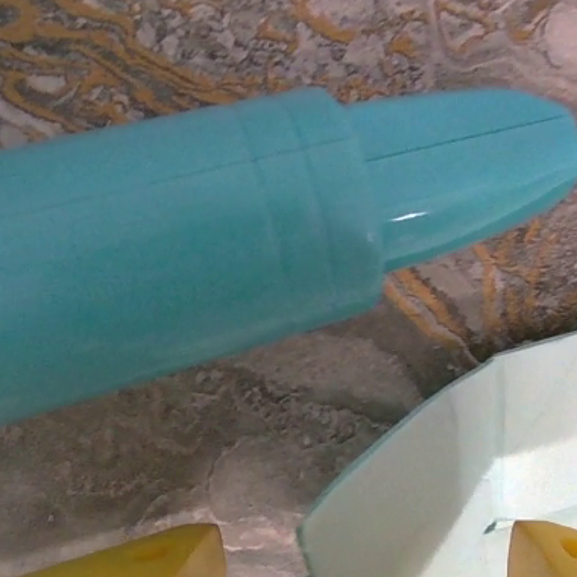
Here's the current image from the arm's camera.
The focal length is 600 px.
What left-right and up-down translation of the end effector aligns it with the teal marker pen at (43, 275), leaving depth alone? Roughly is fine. left: 4 cm, up: 5 cm
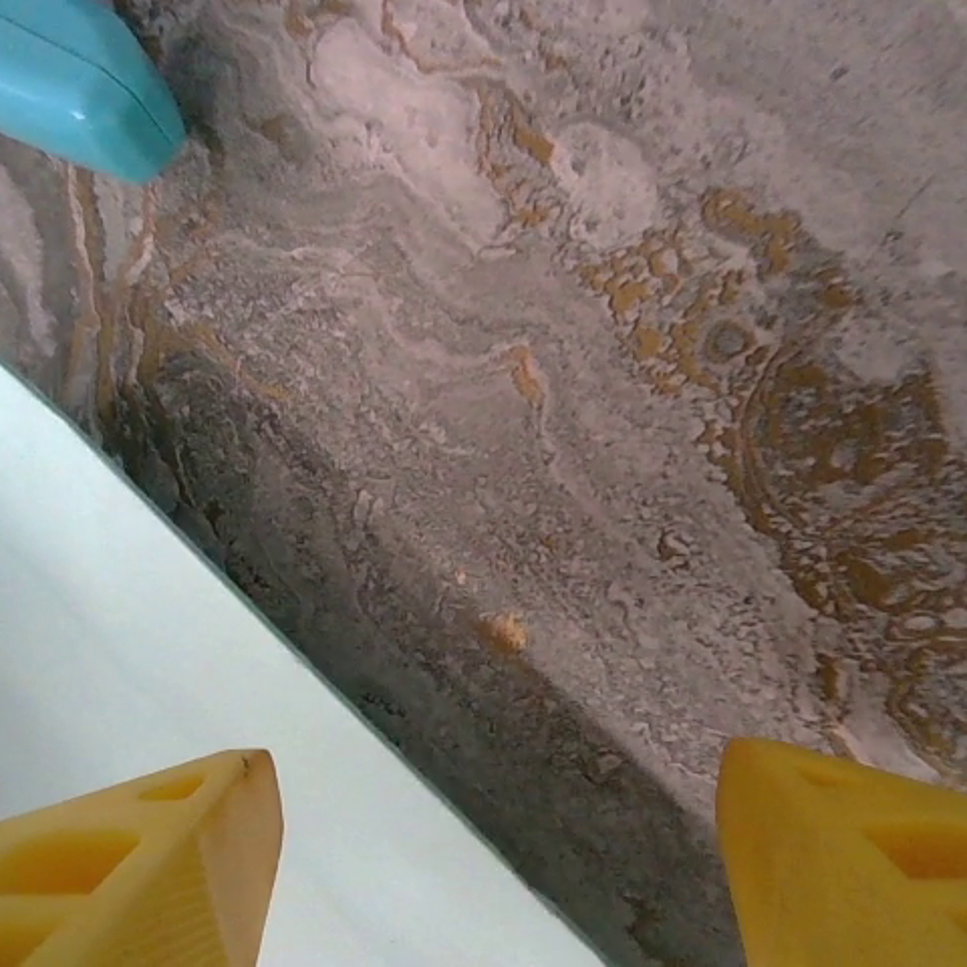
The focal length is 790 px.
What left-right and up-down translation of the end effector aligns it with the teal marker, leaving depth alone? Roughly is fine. left: 6 cm, up: 8 cm
